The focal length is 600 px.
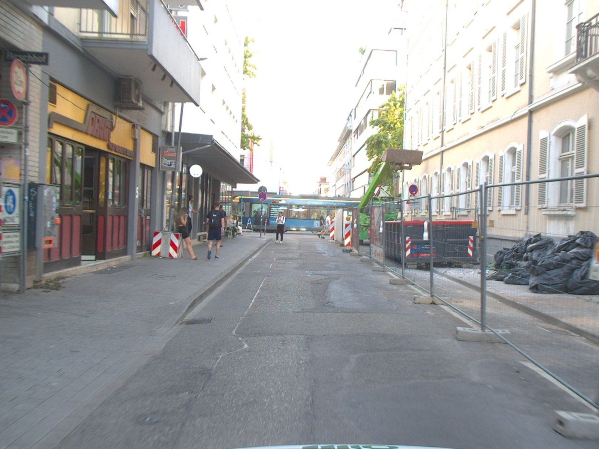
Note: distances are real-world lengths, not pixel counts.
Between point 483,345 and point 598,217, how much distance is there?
835 cm

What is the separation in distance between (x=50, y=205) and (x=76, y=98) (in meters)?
3.02

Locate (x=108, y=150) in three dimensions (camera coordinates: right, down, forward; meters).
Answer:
(-4.55, -1.67, 14.53)

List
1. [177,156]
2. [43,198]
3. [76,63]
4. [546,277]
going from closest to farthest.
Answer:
[43,198] → [76,63] → [546,277] → [177,156]

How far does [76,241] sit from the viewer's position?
510 inches

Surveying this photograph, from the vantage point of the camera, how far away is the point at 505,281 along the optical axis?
15.4 meters

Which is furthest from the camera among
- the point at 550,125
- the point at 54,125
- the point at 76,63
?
the point at 550,125

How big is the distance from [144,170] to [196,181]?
8.49 metres

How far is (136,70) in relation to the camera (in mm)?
14002

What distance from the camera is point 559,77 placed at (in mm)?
16703

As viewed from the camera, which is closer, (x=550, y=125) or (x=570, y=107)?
(x=570, y=107)

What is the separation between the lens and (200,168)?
79.1 ft

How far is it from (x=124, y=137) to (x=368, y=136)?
44.8m

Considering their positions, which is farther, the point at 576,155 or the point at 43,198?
the point at 576,155

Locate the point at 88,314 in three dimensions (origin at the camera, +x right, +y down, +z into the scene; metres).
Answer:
(-3.09, 1.25, 8.96)

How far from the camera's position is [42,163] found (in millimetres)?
10735

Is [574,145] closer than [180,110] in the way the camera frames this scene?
Yes

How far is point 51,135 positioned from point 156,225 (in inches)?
311

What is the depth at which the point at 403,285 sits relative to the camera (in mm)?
14325

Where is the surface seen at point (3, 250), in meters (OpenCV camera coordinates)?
(-4.82, 0.41, 10.00)

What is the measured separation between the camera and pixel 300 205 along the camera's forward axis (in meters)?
56.9

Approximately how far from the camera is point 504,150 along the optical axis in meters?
21.0

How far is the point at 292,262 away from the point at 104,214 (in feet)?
22.8
